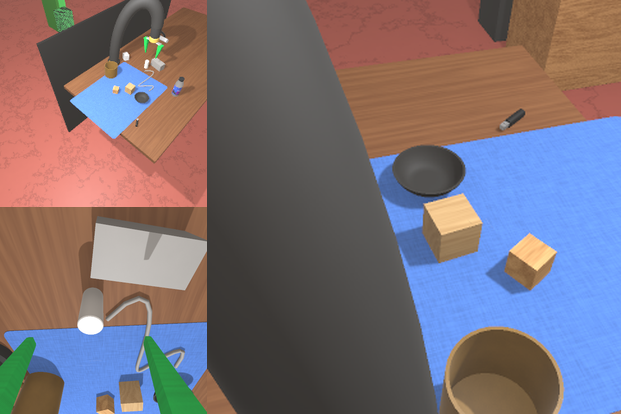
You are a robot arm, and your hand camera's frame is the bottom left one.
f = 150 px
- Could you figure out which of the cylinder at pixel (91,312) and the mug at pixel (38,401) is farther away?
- Looks like the mug.
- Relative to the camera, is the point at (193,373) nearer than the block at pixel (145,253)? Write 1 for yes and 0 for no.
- 0
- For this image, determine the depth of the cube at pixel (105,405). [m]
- I'd estimate 0.365 meters.
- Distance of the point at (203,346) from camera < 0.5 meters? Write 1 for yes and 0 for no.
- 1
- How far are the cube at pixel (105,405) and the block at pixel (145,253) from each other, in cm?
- About 37.5 centimeters.
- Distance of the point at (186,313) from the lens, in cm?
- I'd estimate 22.1 centimeters.
